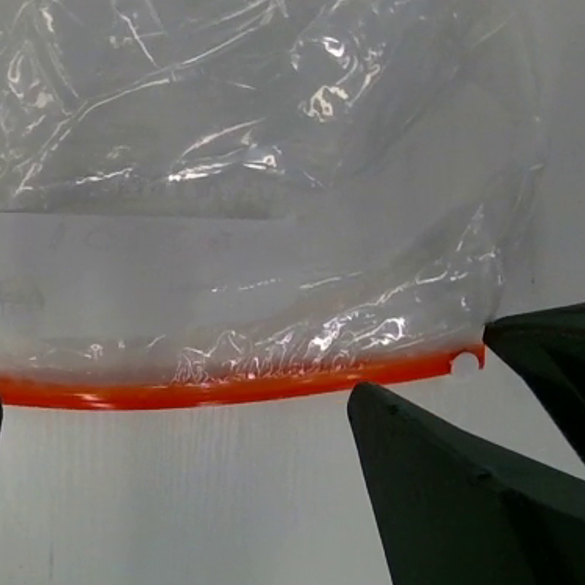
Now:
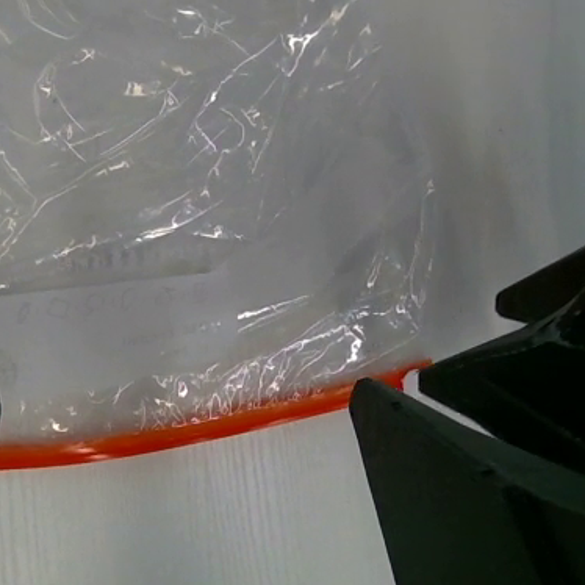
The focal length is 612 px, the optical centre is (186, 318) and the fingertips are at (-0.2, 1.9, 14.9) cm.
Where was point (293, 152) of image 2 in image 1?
[398, 94]
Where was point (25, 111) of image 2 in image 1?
out of view
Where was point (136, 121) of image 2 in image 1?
[227, 25]
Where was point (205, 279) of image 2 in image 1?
[269, 227]
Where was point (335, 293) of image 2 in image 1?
[408, 261]
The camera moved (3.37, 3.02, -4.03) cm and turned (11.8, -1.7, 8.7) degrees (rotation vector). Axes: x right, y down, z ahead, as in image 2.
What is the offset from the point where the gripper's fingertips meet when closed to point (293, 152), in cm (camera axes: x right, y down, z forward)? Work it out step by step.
Match in image 1: (398, 94)
Lens distortion: small
Corrected for the turn = (398, 94) rotated by (-11.8, 1.7, -8.7) degrees = (380, 198)
Shift in x = 380 - 293 = 87 px
Pixels from centre = 380 - 186 = 194 px
Depth = (focal length * move right - pixels from centre * move ahead) / shift = (612 * 3.37 - 194 * (-4.03)) / 87 = (2062.44 - (-781.82)) / 87 = 2844.26 / 87 = 32.7 cm
Right of the camera = (x - centre x) * depth / focal length = (293 - 186) * 32.7 / 612 = 5.7 cm
Down from the camera = (y - centre y) * depth / focal length = (152 - 318) * 32.7 / 612 = -8.9 cm
From the fingertips = (right, down, depth) - fingertips = (5.7, -8.9, 32.7) - (-0.2, 1.9, 14.9) = (5.9, -10.8, 17.8) cm
Would closing now pinch that exact spot? no
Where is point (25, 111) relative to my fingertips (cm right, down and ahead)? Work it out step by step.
Match in image 1: out of view, so can't triangulate
Depth by eye ~ 31.2 cm
Right of the camera = (x - centre x) * depth / focal length = (25 - 186) * 31.2 / 612 = -8.2 cm
Down from the camera = (y - centre y) * depth / focal length = (111 - 318) * 31.2 / 612 = -10.6 cm
From the fingertips = (right, down, depth) - fingertips = (-8.2, -10.6, 31.2) - (-0.2, 1.9, 14.9) = (-8.0, -12.5, 16.3) cm
Would closing now pinch that exact spot? no
